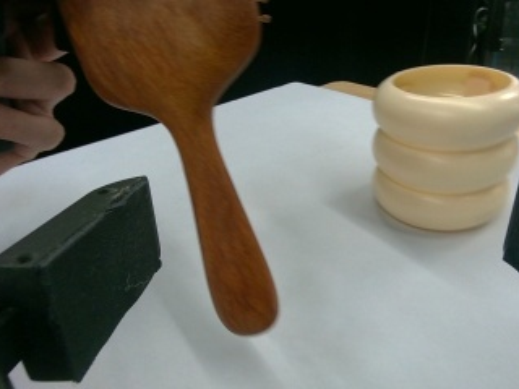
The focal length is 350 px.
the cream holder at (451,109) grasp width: 10 centimetres
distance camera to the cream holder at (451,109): 21 centimetres
